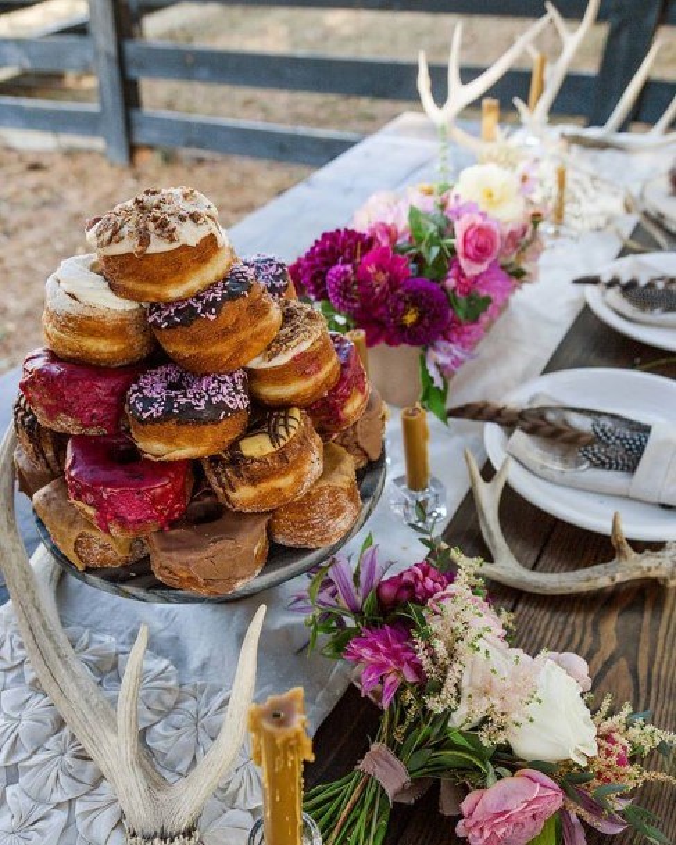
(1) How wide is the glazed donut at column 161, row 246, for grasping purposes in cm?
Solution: Approximately 9.1 centimetres.
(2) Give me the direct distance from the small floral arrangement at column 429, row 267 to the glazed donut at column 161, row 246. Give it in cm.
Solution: Approximately 40.1 centimetres.
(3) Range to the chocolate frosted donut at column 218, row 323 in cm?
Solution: Approximately 81.9 centimetres.
